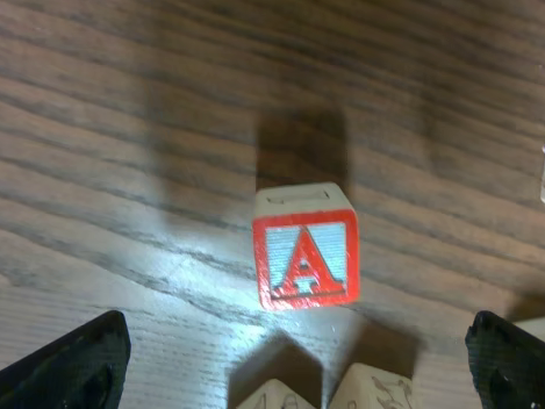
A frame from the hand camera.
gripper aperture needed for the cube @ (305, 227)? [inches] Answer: 1.2 in
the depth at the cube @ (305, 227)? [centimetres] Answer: 10.5 cm
